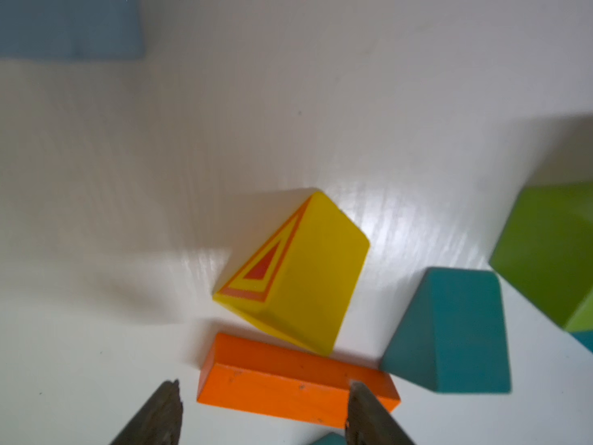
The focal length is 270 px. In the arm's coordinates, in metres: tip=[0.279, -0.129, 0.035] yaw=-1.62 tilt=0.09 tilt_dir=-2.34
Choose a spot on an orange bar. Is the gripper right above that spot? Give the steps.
Orange bar: pixel (275, 362)
Going straight down, the gripper lands at: (260, 347)
Gap right in the image ≈ 0.006 m
Gap up in the image ≈ -0.007 m
Image right, in the arm's axes = (cos(yaw), sin(yaw)) = (cos(-1.62), sin(-1.62)) = (-0.049, -0.999)
Image up, in the arm's axes = (-sin(yaw), cos(yaw)) = (0.999, -0.049)
Move = gap right × image right + gap up × image up = 0.006 × (-0.049, -0.999) + (-0.007) × (0.999, -0.049) = (-0.007, -0.006) m
Target = tip + move = (0.279, -0.129) + (-0.007, -0.006) = (0.272, -0.135) m
Distance to move = √((-0.007)² + (-0.006)²) = 0.009 m
Lined up (within 0.02 m)? 0.009 < 0.02, so yes
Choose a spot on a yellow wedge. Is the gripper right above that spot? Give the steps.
Yellow wedge: pixel (301, 274)
Going straight down, the gripper lands at: (260, 347)
Gap right in the image ≈ 0.012 m
Gap up in the image ≈ 0.046 m
Image right, in the arm's axes = (cos(yaw), sin(yaw)) = (cos(-1.62), sin(-1.62)) = (-0.049, -0.999)
Image up, in the arm's axes = (-sin(yaw), cos(yaw)) = (0.999, -0.049)
Move = gap right × image right + gap up × image up = 0.012 × (-0.049, -0.999) + 0.046 × (0.999, -0.049) = (0.045, -0.014) m
Target = tip + move = (0.279, -0.129) + (0.045, -0.014) = (0.324, -0.143) m
Distance to move = √(0.045² + (-0.014)²) = 0.047 m
Lined up (within 0.02 m)? 0.047 ≥ 0.02, so no
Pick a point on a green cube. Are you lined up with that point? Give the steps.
Green cube: pixel (582, 253)
Going straight down, the gripper lands at: (260, 347)
Gap right in the image ≈ 0.087 m
Gap up in the image ≈ 0.051 m
Image right, in the arm's axes = (cos(yaw), sin(yaw)) = (cos(-1.62), sin(-1.62)) = (-0.049, -0.999)
Image up, in the arm's axes = (-sin(yaw), cos(yaw)) = (0.999, -0.049)
Move = gap right × image right + gap up × image up = 0.087 × (-0.049, -0.999) + 0.051 × (0.999, -0.049) = (0.047, -0.089) m
Target = tip + move = (0.279, -0.129) + (0.047, -0.089) = (0.326, -0.218) m
Distance to move = √(0.047² + (-0.089)²) = 0.101 m
Lined up (within 0.02 m)? 0.101 ≥ 0.02, so no
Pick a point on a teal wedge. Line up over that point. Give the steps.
Teal wedge: pixel (452, 333)
Going straight down, the gripper lands at: (260, 347)
Gap right in the image ≈ 0.069 m
Gap up in the image ≈ 0.014 m
Image right, in the arm's axes = (cos(yaw), sin(yaw)) = (cos(-1.62), sin(-1.62)) = (-0.049, -0.999)
Image up, in the arm's axes = (-sin(yaw), cos(yaw)) = (0.999, -0.049)
Move = gap right × image right + gap up × image up = 0.069 × (-0.049, -0.999) + 0.014 × (0.999, -0.049) = (0.011, -0.070) m
Target = tip + move = (0.279, -0.129) + (0.011, -0.070) = (0.290, -0.199) m
Distance to move = √(0.011² + (-0.070)²) = 0.071 m
Lined up to begin with (within 0.02 m)? 0.071 ≥ 0.02, so no
